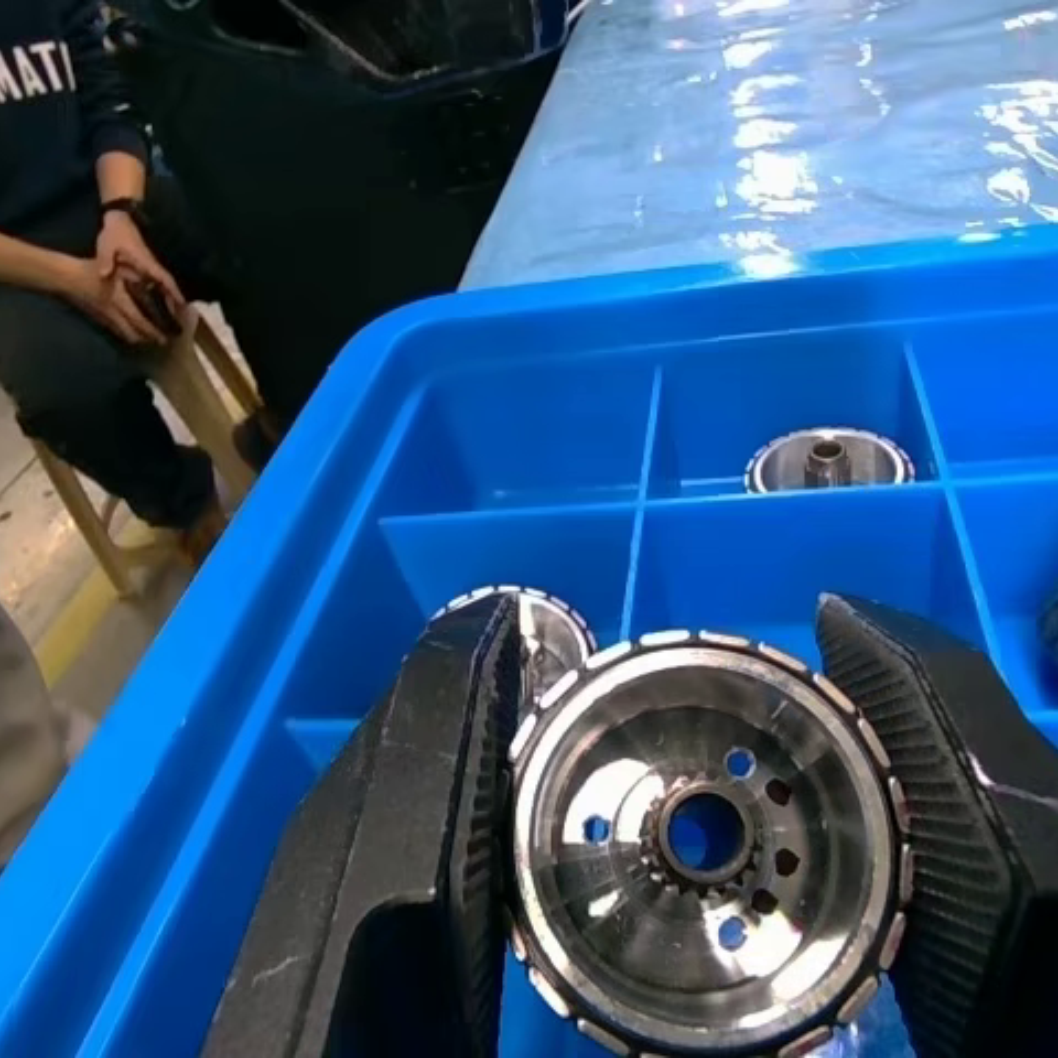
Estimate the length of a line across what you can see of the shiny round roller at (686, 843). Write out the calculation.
True size ≈ 3.4 cm
Edge pixels: (515, 845), (905, 841)
Size in pixels = √((905 − 515)² + (845 − 841)²) = 390 px
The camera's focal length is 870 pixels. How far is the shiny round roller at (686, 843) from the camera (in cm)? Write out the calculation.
Depth = focal length × true size / size in pixels = 870 × 3.4 / 390 = 7.6 cm
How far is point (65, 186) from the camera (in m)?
0.988
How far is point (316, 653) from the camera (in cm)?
14.6
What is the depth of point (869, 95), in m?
0.428
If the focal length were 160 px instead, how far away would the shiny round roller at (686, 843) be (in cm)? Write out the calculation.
Depth = focal length × true size / size in pixels = 160 × 3.4 / 390 = 1.4 cm
